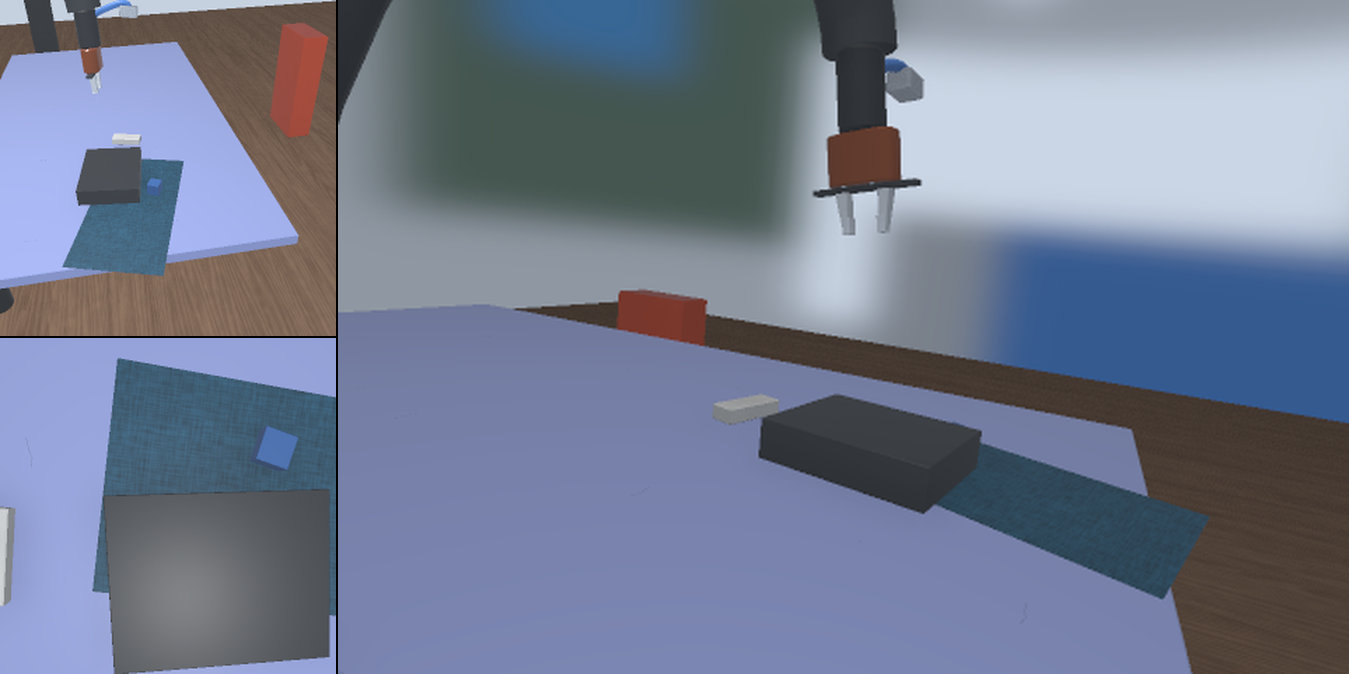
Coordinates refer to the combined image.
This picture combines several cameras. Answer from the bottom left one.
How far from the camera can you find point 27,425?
408 millimetres

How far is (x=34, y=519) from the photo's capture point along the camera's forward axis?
0.410 meters

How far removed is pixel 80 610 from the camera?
41.2 cm

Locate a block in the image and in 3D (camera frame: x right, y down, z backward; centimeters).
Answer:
[273,449], at (9.5, -5.0, -37.9)

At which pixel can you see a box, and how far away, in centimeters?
[217,578], 36.6 centimeters

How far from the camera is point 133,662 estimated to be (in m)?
0.368

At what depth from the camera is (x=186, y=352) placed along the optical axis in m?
0.407

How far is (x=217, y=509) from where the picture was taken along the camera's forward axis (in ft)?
1.197
